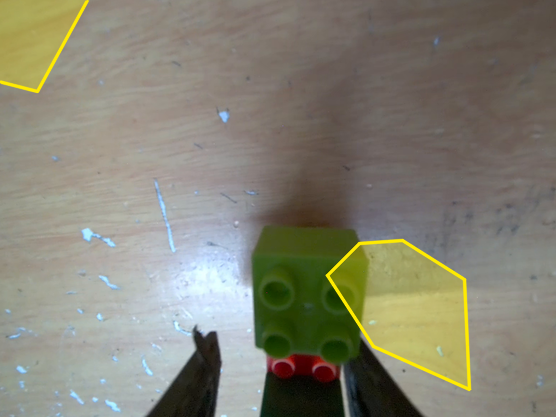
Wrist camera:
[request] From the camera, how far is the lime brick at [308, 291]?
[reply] Seen from the camera, the lime brick at [308, 291] lies at a depth of 71 mm.
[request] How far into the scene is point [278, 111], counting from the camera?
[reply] The depth of point [278, 111] is 88 mm.
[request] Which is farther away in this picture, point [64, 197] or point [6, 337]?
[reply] Depth comparison of point [64, 197] and point [6, 337]: the farther is point [6, 337].
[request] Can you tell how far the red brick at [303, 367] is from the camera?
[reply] The red brick at [303, 367] has a depth from the camera of 86 mm.
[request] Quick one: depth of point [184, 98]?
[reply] Along the camera's viewing axis, point [184, 98] is 90 mm out.
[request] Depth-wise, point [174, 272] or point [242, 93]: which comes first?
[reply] In the depth comparison of point [174, 272] and point [242, 93], the closer one is point [242, 93].
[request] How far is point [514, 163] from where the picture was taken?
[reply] In camera coordinates, point [514, 163] has a depth of 86 mm.
